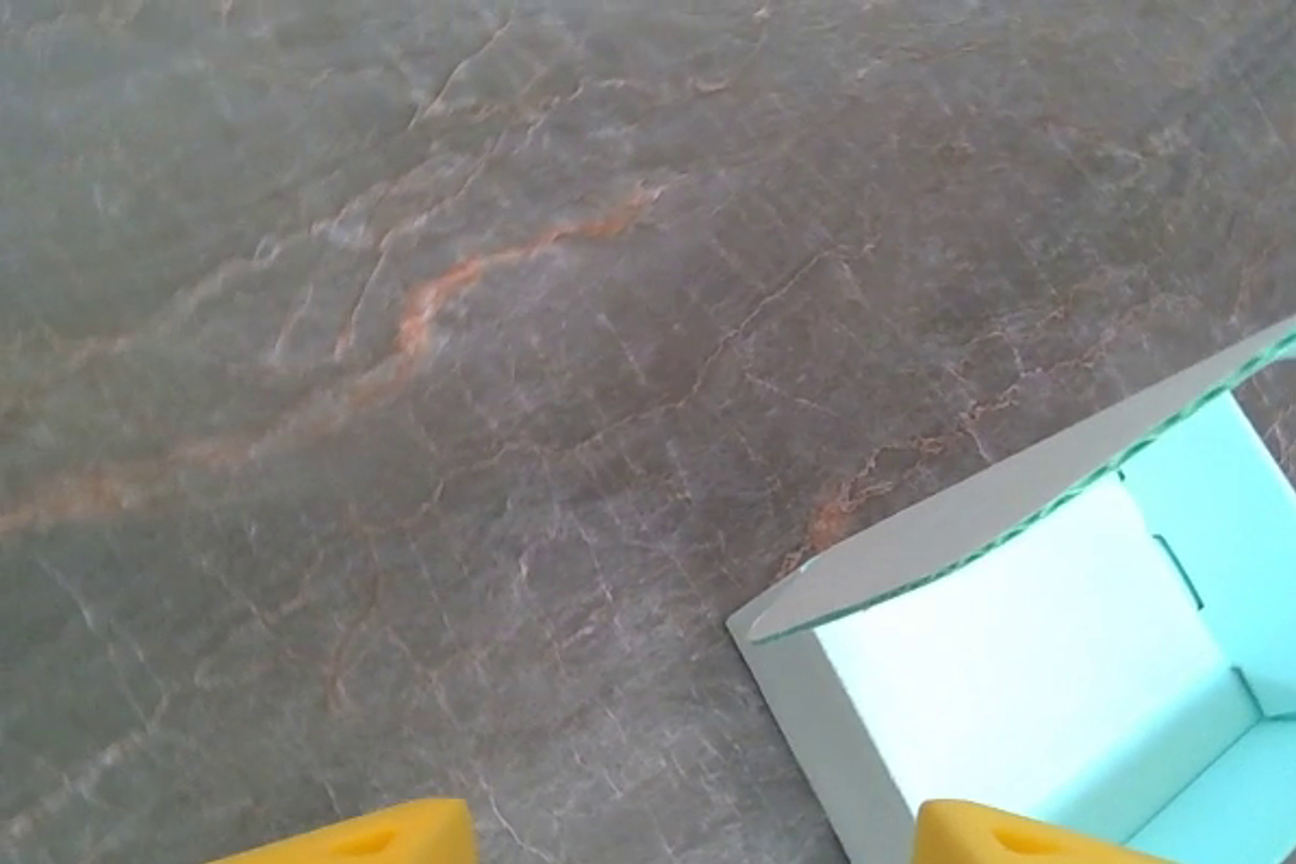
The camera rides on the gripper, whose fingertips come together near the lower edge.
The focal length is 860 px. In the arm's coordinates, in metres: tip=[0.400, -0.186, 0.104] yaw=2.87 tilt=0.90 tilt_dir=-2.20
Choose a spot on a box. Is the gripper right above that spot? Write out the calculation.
Box: pixel (1084, 652)
Where the gripper would land: (522, 847)
Offset right in the picture ≈ 0.154 m
Offset up in the picture ≈ 0.050 m
Picture right, in the arm's axes = (cos(yaw), sin(yaw)) = (cos(2.87), sin(2.87)) = (-0.963, 0.268)
Picture up, in the arm's axes = (-sin(yaw), cos(yaw)) = (-0.268, -0.963)
Move = offset right × picture right + offset up × picture up = 0.154 × (-0.963, 0.268) + 0.050 × (-0.268, -0.963) = (-0.162, -0.007) m
Goal = tip + move = (0.400, -0.186) + (-0.162, -0.007) = (0.238, -0.193) m
Distance to move = √((-0.162)² + (-0.007)²) = 0.162 m
Lined up (within 0.02 m)? 0.162 ≥ 0.02, so no
